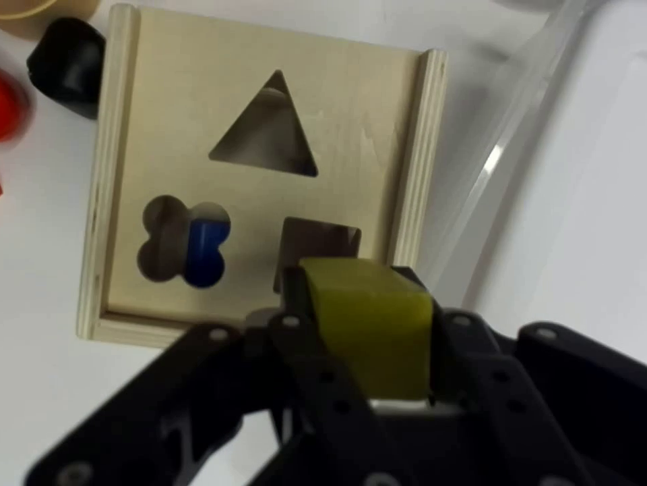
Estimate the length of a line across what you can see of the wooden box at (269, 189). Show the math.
True size ≈ 14.3 cm
Edge pixels: (93, 170), (425, 206)
Size in pixels = √((425 - 93)² + (206 - 170)²) = 334 px
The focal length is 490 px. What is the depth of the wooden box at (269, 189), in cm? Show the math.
Distance = focal length · true size / size in pixels = 490 · 14.3 / 334 = 21.0 cm
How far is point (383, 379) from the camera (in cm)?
13.6
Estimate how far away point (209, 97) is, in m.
0.209
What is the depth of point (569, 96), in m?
0.228
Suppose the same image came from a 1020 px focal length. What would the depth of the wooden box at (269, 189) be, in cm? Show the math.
Distance = focal length · true size / size in pixels = 1020 · 14.3 / 334 = 43.7 cm
